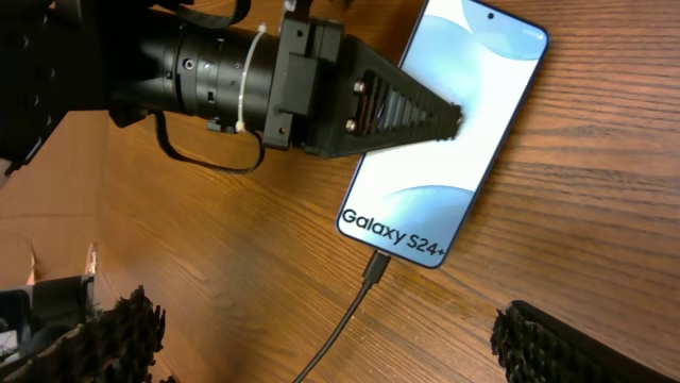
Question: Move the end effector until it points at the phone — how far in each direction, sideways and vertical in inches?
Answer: 3.1 right / 2.5 up

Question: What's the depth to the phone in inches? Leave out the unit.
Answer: 7.9

